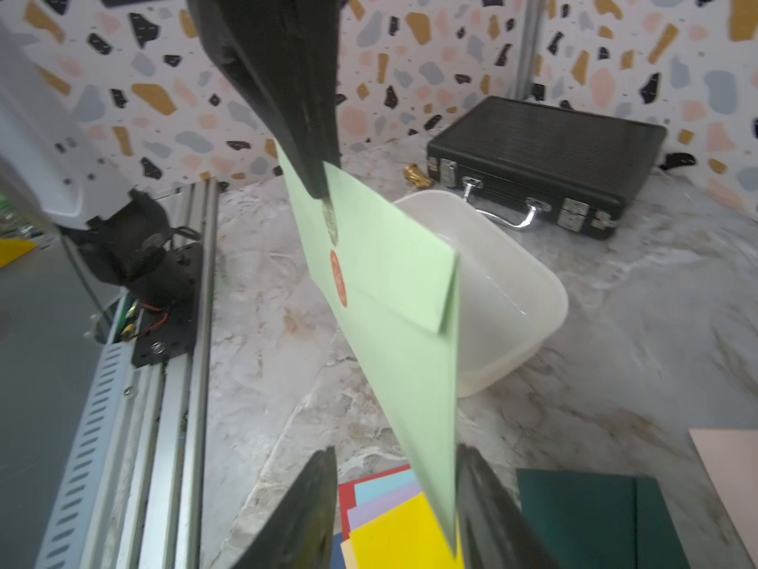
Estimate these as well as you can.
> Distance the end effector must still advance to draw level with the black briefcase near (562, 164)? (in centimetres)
38.7 centimetres
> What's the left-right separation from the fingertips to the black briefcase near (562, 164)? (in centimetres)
Right by 21.9 centimetres
